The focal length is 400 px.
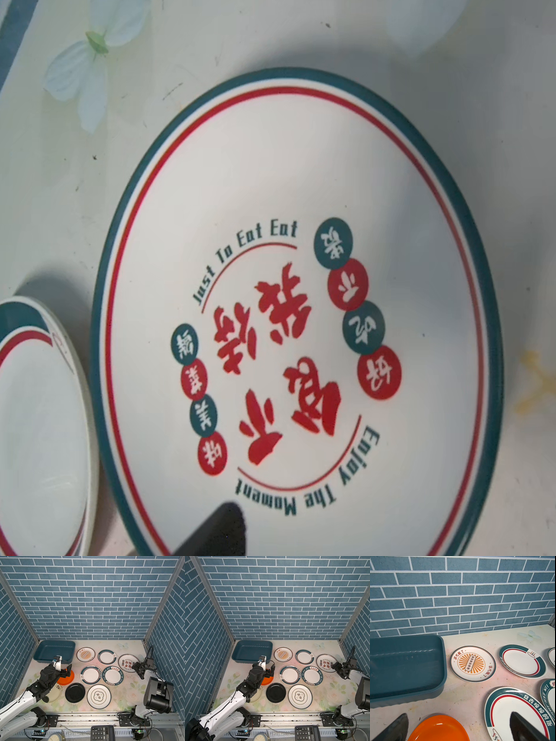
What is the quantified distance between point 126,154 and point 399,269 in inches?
7.64

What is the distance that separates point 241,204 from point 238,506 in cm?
13.0

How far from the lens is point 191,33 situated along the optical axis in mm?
238

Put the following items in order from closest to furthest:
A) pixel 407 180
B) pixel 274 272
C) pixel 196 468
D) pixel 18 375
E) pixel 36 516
1. pixel 407 180
2. pixel 274 272
3. pixel 196 468
4. pixel 36 516
5. pixel 18 375

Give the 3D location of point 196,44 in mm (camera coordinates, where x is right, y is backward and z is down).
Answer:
(-38, -235, -114)

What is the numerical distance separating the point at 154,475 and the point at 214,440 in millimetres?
36

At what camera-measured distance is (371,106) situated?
0.128 m

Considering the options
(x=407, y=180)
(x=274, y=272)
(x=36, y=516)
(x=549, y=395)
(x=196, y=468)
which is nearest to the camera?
(x=549, y=395)

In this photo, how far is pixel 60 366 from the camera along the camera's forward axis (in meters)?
0.314

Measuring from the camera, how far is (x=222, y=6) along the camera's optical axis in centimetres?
22.3

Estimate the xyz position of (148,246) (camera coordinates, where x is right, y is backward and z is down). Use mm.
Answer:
(-60, -229, -14)

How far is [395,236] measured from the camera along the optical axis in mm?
145

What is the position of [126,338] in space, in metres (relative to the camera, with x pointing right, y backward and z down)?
(-0.072, -0.236, 0.029)

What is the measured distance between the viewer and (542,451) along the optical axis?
0.344ft

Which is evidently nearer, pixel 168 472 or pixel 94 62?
pixel 168 472

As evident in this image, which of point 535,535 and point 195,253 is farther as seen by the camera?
point 195,253

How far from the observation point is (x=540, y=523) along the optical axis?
104mm

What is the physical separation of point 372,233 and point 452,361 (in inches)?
2.14

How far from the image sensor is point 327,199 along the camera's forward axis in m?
0.165

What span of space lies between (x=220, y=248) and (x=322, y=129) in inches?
3.06

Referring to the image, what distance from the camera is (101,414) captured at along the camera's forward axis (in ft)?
0.769

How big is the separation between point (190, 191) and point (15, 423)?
0.242 meters

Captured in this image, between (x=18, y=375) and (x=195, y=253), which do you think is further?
(x=18, y=375)
